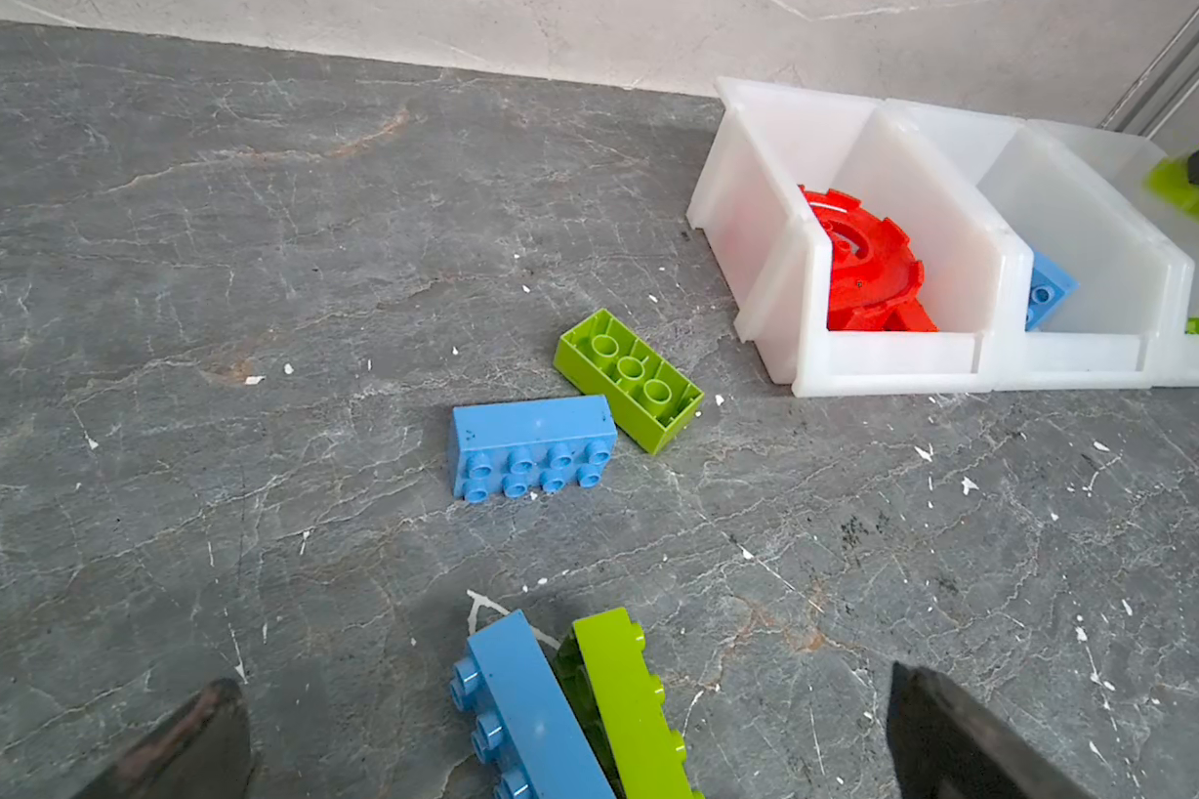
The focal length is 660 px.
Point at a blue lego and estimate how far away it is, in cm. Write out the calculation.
Location: (530, 445)
Edge pixels: (449, 456), (616, 441)
Apparent span = sqrt((616 - 449)**2 + (456 - 441)**2) = 168 px
Physical span ~ 6.7 cm
Depth = focal length * physical span / apparent span = 660 * 6.7 / 168 = 26.3 cm
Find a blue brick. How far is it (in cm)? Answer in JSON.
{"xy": [550, 787], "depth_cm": 18.1}
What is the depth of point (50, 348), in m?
0.266
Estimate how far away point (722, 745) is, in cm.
22.7
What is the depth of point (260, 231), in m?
0.334
